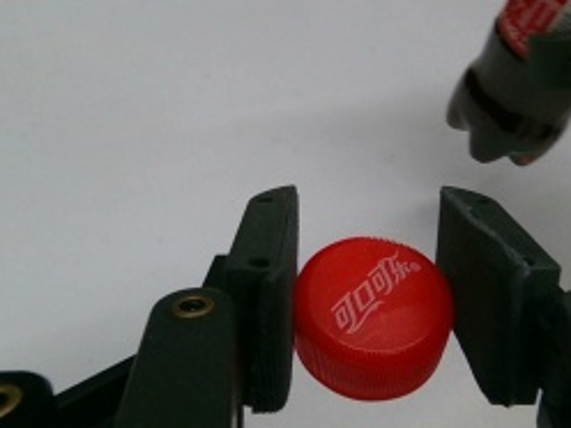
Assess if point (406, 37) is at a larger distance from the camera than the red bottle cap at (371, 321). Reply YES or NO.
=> YES
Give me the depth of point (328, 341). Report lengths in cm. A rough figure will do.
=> ~9 centimeters
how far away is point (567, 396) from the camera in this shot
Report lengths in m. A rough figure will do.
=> ~0.07 meters
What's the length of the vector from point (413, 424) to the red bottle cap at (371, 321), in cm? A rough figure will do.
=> ~18 centimeters
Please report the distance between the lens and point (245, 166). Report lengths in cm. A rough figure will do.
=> ~32 centimeters
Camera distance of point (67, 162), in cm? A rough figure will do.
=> ~30 centimeters
